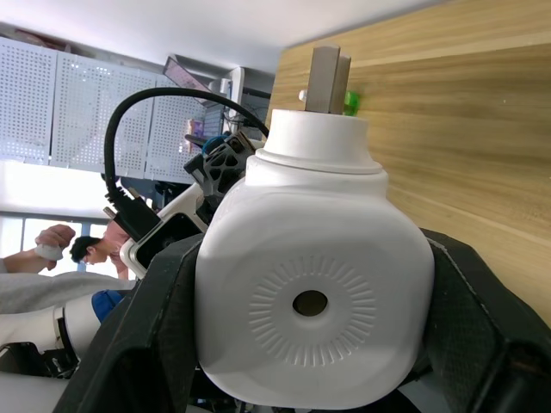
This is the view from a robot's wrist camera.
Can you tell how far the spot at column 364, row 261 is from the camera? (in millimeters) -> Approximately 75 millimeters.
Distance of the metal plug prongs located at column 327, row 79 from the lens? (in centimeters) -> 7.9 centimeters.
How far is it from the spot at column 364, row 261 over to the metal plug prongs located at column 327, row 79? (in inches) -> Roughly 1.7 inches.
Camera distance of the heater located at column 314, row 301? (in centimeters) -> Maybe 8.3 centimeters.
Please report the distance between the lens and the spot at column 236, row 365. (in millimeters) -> Approximately 82 millimeters.
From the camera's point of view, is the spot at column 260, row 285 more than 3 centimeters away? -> yep
